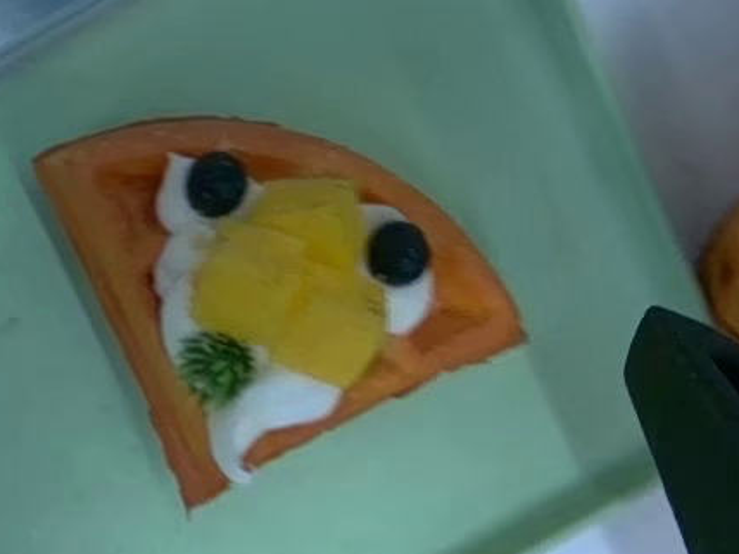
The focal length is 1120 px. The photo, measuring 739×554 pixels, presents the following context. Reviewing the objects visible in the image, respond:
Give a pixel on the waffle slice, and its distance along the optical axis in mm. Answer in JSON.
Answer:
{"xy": [273, 285], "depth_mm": 214}

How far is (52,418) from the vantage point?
0.828ft

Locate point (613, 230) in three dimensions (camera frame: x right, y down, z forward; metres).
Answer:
(0.057, -0.010, 0.300)

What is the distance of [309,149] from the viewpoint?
0.778 feet

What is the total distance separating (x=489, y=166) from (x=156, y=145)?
95 millimetres

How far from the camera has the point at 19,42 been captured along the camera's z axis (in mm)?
237

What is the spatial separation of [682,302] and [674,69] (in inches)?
2.34

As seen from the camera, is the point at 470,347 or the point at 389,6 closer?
the point at 470,347

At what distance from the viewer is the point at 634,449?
0.996 feet

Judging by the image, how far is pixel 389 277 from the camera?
22.7 cm

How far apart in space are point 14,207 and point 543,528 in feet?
0.501

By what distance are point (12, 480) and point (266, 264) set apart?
0.087m

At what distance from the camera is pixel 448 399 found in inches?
11.29

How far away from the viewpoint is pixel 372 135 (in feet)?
0.918

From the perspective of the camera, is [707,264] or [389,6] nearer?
[389,6]

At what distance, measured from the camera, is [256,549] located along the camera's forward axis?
269 millimetres

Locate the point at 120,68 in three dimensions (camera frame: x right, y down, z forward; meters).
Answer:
(-0.058, -0.048, 0.259)

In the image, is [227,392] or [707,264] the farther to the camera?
[707,264]
